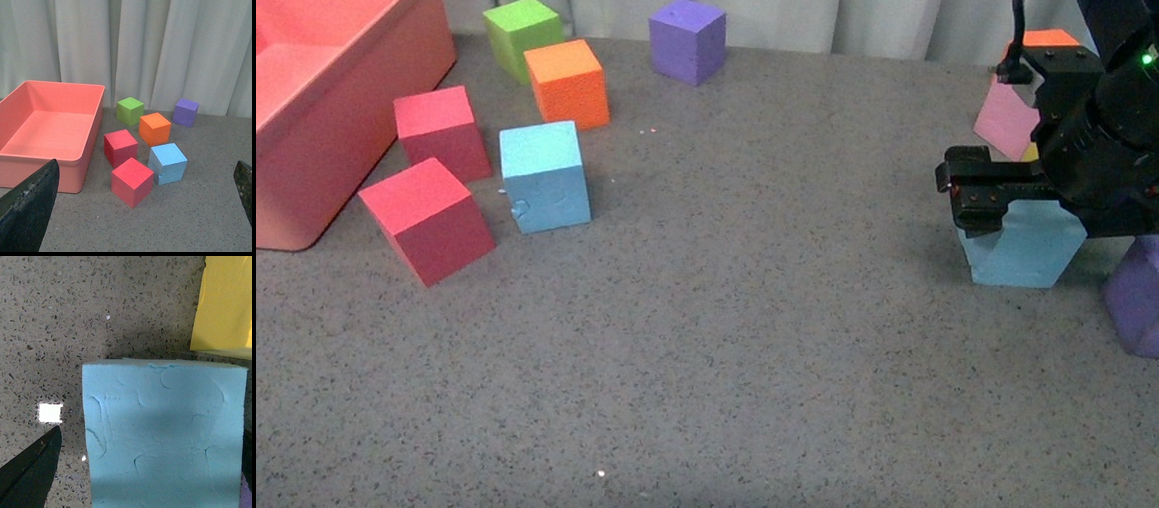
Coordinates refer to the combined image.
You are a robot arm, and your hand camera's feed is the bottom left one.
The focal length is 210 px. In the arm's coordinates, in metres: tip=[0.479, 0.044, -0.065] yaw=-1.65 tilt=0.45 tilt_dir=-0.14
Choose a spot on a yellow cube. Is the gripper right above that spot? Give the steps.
Yellow cube: at (244, 303)
Spot straight below the gripper: (142, 431)
Offset right in the picture ≈ 0.032 m
Offset up in the picture ≈ 0.054 m
Picture right, in the arm's axes = (cos(yaw), sin(yaw)) = (cos(-1.65), sin(-1.65)) = (-0.079, -0.997)
Picture up, in the arm's axes = (-sin(yaw), cos(yaw)) = (0.997, -0.079)
Move = offset right × picture right + offset up × picture up = 0.032 × (-0.079, -0.997) + 0.054 × (0.997, -0.079) = (0.051, -0.036) m
Target = tip + move = (0.479, 0.044) + (0.051, -0.036) = (0.530, 0.008) m
Distance to move = √(0.051² + (-0.036)²) = 0.062 m
Lined up (within 0.02 m)? 0.062 ≥ 0.02, so no
